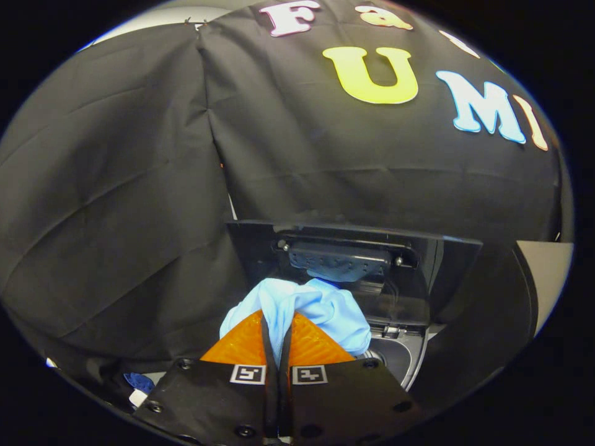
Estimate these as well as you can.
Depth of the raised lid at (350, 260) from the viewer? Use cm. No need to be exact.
24
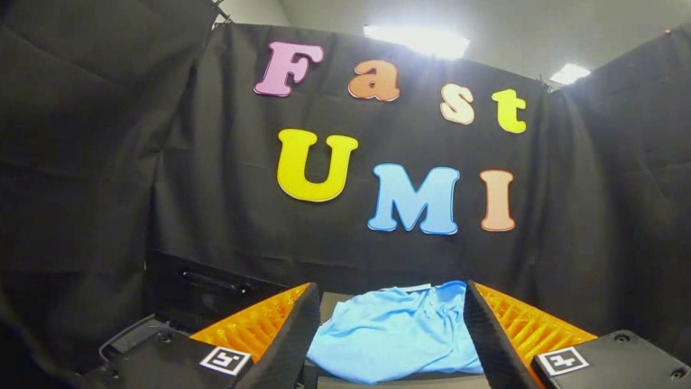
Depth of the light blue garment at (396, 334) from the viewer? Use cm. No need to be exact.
38
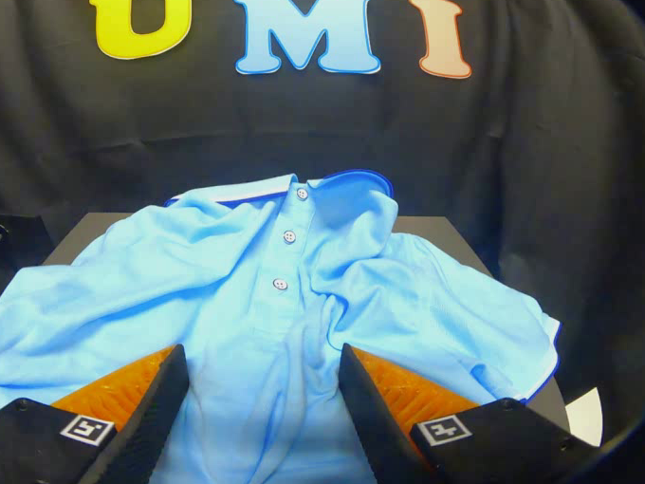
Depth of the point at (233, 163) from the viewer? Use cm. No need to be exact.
76
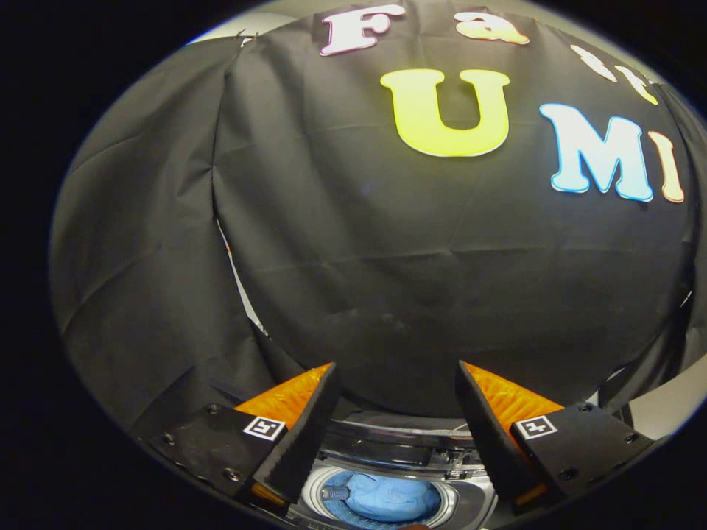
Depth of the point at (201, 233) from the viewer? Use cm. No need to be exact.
54
